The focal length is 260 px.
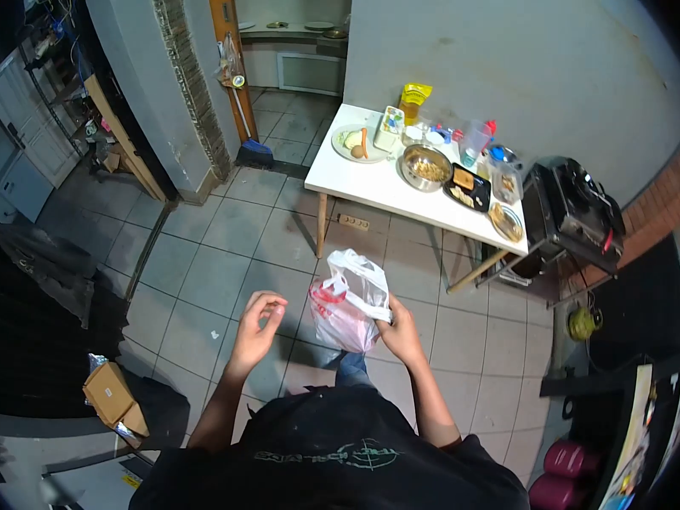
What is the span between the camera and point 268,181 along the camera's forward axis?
1812 mm

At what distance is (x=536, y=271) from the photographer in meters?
1.460

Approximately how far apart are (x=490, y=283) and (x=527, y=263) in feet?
1.020

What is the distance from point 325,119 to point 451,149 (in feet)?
4.426

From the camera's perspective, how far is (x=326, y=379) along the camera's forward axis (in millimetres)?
1306

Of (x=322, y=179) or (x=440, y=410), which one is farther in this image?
(x=322, y=179)

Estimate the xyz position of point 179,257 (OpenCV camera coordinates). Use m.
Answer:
(-1.064, 0.021, 1.508)

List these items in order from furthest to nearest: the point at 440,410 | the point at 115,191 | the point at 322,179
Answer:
the point at 115,191 > the point at 322,179 > the point at 440,410

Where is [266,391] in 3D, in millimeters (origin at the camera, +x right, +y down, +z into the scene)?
(-386, 740, 1243)

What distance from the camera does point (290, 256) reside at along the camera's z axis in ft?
5.224

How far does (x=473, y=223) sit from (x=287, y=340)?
1.099 meters

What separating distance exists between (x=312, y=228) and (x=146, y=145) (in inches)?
47.85

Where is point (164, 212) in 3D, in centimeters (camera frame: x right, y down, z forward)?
(-130.8, -31.8, 162.8)

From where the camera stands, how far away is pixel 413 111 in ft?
3.595

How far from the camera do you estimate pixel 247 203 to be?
1.729m

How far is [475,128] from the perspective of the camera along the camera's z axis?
40.03 inches

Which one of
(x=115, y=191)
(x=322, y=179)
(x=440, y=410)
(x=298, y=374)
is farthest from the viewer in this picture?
(x=115, y=191)

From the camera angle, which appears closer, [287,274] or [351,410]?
[351,410]

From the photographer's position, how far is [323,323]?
0.511 metres

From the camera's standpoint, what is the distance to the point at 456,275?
1.642m

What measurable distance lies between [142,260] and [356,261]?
1.738 metres

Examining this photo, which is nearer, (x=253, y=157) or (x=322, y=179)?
(x=322, y=179)

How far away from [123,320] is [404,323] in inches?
70.35
